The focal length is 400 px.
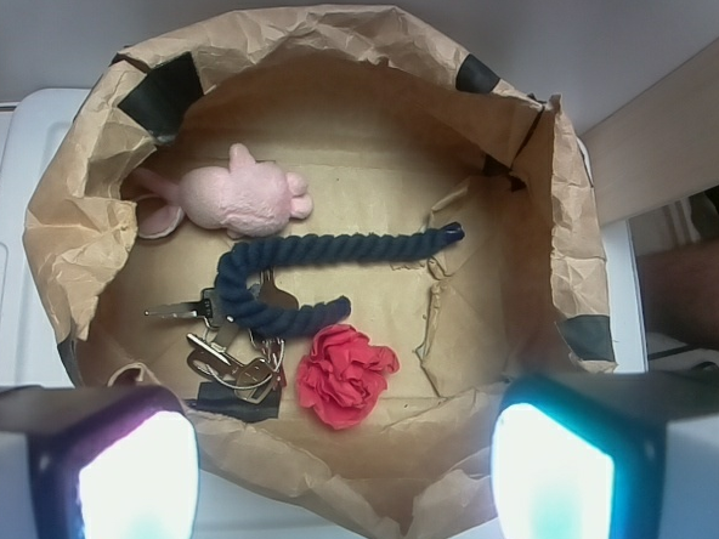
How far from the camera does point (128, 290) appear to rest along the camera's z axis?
230 mm

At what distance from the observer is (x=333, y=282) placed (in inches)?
10.16

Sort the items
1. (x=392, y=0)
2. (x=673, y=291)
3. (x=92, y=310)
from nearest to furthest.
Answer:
(x=92, y=310) → (x=392, y=0) → (x=673, y=291)

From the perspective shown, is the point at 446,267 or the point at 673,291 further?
the point at 673,291

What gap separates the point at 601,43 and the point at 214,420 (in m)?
0.265

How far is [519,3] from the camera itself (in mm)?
192

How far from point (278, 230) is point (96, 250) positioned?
0.379 ft

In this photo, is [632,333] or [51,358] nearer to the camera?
[51,358]

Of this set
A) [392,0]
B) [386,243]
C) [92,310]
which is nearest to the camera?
[92,310]

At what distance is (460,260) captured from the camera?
0.277m

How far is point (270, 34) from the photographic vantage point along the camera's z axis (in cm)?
18.3

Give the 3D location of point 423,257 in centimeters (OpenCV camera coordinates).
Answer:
(4.2, -0.8, 26.9)

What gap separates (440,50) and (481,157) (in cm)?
10.4

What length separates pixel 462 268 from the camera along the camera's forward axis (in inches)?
10.88

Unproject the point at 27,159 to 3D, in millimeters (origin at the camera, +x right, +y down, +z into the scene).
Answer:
(-214, -71, 232)

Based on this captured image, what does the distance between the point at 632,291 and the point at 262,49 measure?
30.6cm

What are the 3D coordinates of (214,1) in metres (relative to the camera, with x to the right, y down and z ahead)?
(-0.072, -0.134, 0.189)

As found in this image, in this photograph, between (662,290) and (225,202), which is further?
(662,290)

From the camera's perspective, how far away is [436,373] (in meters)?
0.260

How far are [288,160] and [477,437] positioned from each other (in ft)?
0.693

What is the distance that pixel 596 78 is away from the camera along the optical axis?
0.241 meters

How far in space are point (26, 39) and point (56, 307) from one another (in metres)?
0.188

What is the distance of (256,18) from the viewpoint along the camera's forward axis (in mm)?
181
